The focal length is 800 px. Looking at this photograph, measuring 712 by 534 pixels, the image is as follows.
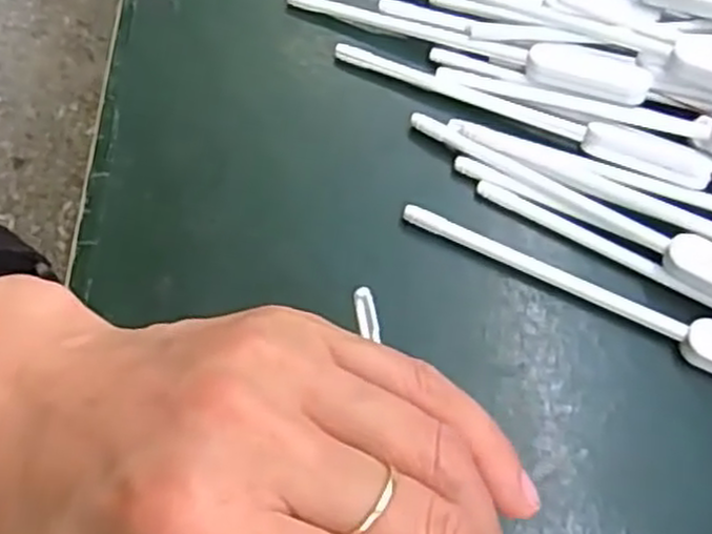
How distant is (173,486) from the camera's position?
0.470 ft

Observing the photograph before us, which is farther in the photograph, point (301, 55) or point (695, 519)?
point (301, 55)

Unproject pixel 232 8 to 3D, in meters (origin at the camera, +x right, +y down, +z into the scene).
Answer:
(-0.052, -0.108, 0.329)

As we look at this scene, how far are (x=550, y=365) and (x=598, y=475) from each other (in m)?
0.037

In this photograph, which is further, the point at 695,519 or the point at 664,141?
the point at 664,141

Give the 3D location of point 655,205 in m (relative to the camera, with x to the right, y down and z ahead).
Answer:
(0.105, -0.022, 0.286)

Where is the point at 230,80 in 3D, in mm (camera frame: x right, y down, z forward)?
(-51, -75, 317)

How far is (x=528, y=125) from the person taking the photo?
0.304 meters

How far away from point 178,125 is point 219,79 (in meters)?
0.026

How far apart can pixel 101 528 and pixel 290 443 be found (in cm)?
3.8

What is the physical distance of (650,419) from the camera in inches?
10.53

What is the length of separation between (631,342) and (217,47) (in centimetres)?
19.4

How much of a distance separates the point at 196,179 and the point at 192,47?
0.195 feet

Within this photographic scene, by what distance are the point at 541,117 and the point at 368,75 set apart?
2.71 inches

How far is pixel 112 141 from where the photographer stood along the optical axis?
30.1cm

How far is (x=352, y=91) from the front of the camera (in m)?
0.315

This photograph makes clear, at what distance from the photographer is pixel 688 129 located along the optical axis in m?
0.295

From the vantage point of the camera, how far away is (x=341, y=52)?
0.316 meters

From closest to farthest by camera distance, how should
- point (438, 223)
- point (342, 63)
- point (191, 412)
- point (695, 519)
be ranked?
point (191, 412)
point (695, 519)
point (438, 223)
point (342, 63)

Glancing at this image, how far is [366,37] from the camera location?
12.63 inches

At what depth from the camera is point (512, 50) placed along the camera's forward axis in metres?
0.309

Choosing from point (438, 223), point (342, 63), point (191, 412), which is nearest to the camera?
point (191, 412)

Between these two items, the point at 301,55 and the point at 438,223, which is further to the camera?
the point at 301,55
